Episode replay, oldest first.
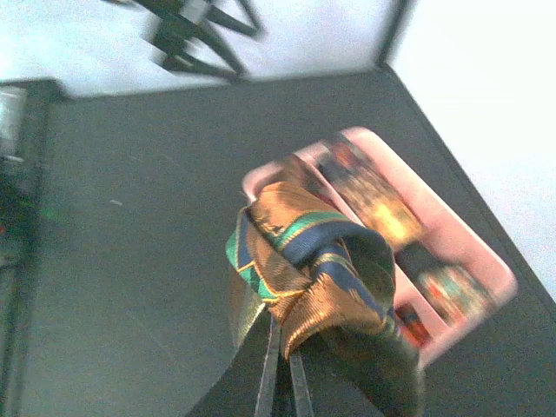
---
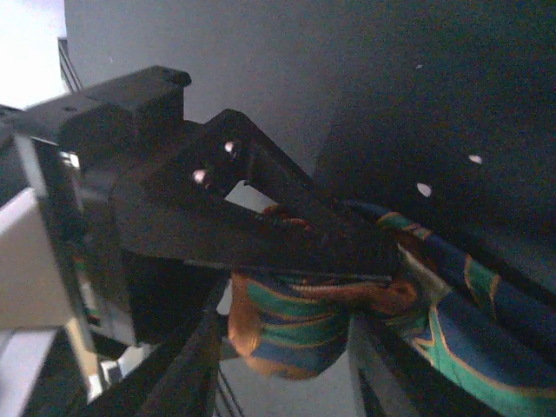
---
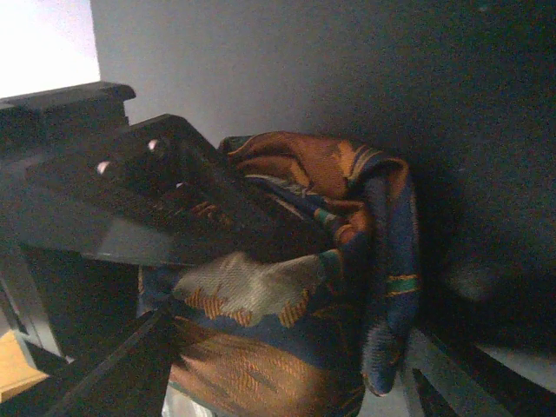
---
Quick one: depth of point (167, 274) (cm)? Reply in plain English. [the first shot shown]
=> The camera is separated from point (167, 274) by 48.2 centimeters.
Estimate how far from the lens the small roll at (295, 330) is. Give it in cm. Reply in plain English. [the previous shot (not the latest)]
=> The small roll at (295, 330) has a depth from the camera of 9.9 centimeters.
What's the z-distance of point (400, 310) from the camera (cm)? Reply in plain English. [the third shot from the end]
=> The camera is separated from point (400, 310) by 41.4 centimeters.
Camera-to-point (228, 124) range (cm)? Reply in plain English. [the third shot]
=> From the lens, point (228, 124) is about 17.5 centimeters away.
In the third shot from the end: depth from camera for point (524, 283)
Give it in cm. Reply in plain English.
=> The z-distance from the camera to point (524, 283) is 51.6 centimeters.
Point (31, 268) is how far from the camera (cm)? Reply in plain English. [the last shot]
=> From where the picture was taken, point (31, 268) is about 9.3 centimeters away.
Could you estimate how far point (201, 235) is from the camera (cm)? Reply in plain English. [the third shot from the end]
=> The camera's distance to point (201, 235) comes out to 52.1 centimeters.
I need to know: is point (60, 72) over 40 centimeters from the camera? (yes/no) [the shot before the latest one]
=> Yes
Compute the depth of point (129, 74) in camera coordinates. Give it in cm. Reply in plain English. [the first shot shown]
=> As far as I can tell, point (129, 74) is 68.7 centimeters from the camera.
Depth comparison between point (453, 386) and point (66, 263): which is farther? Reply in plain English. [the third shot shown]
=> Comparing point (66, 263) and point (453, 386), the more distant object is point (66, 263).
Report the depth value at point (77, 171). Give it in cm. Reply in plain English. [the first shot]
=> The depth of point (77, 171) is 56.8 centimeters.
